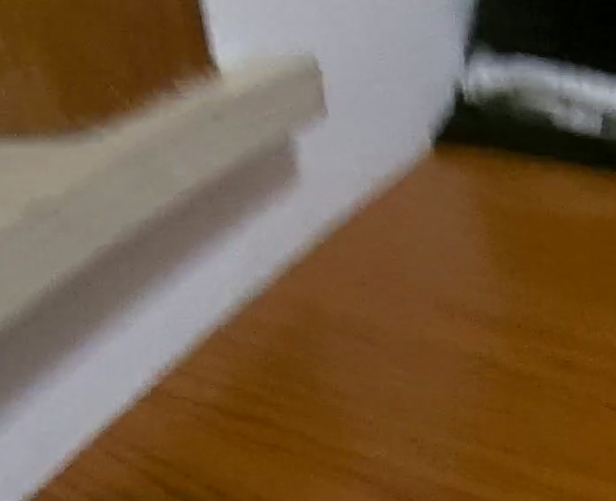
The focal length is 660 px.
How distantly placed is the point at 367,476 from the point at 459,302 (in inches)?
4.58

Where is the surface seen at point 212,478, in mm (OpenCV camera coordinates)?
(-33, 80, 222)

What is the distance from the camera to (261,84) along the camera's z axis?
24.7 cm

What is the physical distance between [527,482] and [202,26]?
0.20 meters

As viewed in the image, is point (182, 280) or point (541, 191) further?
point (541, 191)

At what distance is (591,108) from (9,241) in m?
0.42

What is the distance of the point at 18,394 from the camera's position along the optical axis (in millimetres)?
211

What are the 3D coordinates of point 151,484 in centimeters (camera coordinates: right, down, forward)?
(-5.6, 8.3, 22.2)

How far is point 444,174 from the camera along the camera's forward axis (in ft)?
1.45

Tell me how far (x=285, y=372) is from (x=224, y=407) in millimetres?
31

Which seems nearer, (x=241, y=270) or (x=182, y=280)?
(x=182, y=280)

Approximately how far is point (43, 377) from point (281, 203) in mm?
156

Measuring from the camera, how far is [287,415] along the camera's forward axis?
249mm

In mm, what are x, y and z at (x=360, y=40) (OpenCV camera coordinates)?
(33, -126, 381)

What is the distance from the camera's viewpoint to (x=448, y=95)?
502 millimetres

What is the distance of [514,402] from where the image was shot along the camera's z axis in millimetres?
243

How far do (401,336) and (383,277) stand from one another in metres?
0.05

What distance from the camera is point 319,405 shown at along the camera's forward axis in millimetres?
252

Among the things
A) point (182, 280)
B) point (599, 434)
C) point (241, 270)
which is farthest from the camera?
point (241, 270)

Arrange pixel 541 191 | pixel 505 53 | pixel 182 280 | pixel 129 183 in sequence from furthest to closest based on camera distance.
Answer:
1. pixel 505 53
2. pixel 541 191
3. pixel 182 280
4. pixel 129 183

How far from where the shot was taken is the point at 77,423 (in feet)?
0.77

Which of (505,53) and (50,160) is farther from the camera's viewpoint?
(505,53)

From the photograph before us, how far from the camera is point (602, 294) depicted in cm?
30.7
